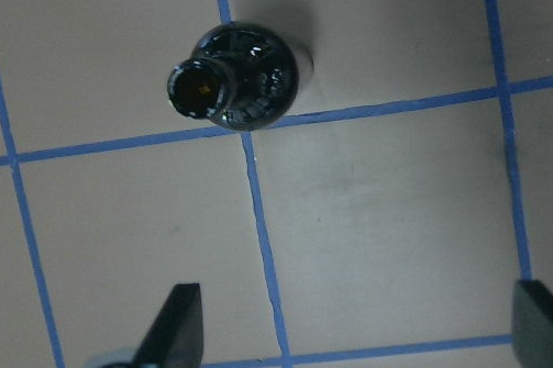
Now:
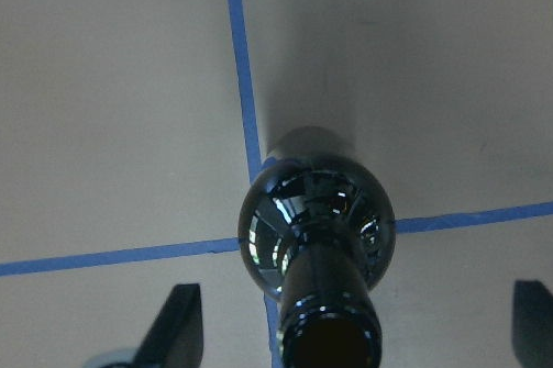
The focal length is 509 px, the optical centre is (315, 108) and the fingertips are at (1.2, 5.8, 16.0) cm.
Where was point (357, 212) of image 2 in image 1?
[266, 60]
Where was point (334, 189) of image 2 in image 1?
[252, 44]
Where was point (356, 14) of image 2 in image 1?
out of view
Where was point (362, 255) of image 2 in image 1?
[261, 81]
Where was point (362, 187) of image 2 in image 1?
[276, 48]
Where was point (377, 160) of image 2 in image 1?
[331, 58]
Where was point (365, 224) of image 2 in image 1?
[272, 70]
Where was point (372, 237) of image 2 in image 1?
[276, 79]
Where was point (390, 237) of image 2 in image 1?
[292, 83]
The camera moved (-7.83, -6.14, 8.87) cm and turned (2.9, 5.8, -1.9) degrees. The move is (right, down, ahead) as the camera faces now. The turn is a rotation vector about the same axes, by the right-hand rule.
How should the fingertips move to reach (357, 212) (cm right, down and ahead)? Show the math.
Match in image 1: (266, 60)
Lens distortion: small
With the camera's turn undone = (266, 60) rotated by (-2.9, -5.8, 1.9) degrees = (215, 83)
Parallax in x = 215 - 357 = -142 px
Pixels from centre = 215 - 315 = -100 px
Depth = (focal length * move right - pixels from centre * move ahead) / parallax = (509 * (-7.83) - (-100) * 8.87) / (-142) = (-3985.47 - (-887)) / (-142) = -3098.47 / (-142) = 21.8 cm
Right of the camera = (x - centre x) * depth / focal length = (357 - 315) * 21.8 / 509 = 1.8 cm
Down from the camera = (y - centre y) * depth / focal length = (212 - 108) * 21.8 / 509 = 4.5 cm
Offset = (right, down, depth) - fingertips = (1.8, 4.5, 21.8) - (1.2, 5.8, 16.0) = (0.6, -1.3, 5.8) cm
Between the fingers? no
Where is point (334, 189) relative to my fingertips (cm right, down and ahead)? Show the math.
Match in image 1: (252, 44)
Lens distortion: small
With the camera's turn undone = (252, 44) rotated by (-2.9, -5.8, 1.9) degrees = (201, 66)
Parallax in x = 201 - 334 = -133 px
Pixels from centre = 201 - 315 = -114 px
Depth = (focal length * move right - pixels from centre * move ahead) / parallax = (509 * (-7.83) - (-114) * 8.87) / (-133) = (-3985.47 - (-1011.18)) / (-133) = -2974.29 / (-133) = 22.4 cm
Right of the camera = (x - centre x) * depth / focal length = (334 - 315) * 22.4 / 509 = 0.8 cm
Down from the camera = (y - centre y) * depth / focal length = (189 - 108) * 22.4 / 509 = 3.6 cm
Offset = (right, down, depth) - fingertips = (0.8, 3.6, 22.4) - (1.2, 5.8, 16.0) = (-0.4, -2.2, 6.4) cm
Between the fingers? no
